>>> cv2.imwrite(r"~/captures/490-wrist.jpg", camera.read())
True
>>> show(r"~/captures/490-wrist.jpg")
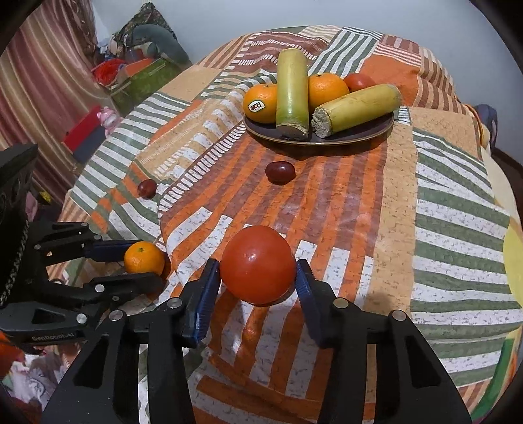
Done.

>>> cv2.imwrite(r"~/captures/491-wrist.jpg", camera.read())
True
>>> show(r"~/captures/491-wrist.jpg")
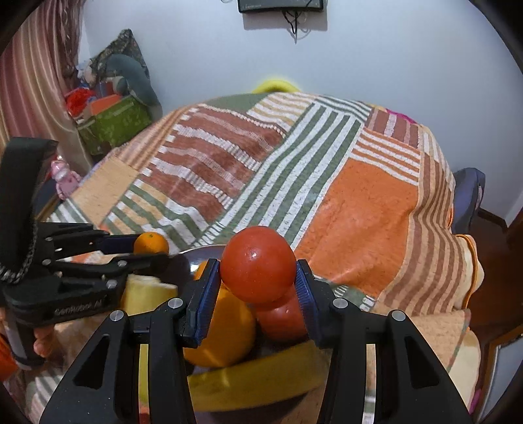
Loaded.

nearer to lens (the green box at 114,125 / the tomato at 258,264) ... the tomato
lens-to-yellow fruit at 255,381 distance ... 9.4 cm
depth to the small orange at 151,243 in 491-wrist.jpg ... 15.8 cm
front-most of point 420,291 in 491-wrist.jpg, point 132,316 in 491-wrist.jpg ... point 132,316 in 491-wrist.jpg
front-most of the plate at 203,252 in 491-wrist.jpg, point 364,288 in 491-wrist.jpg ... point 364,288 in 491-wrist.jpg
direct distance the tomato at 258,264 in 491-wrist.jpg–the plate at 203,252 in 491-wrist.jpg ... 12.4 cm
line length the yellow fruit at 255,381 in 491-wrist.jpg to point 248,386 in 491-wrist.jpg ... 0.6 cm
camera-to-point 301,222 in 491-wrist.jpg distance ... 21.8 cm
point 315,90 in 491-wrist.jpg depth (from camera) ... 83.2 cm
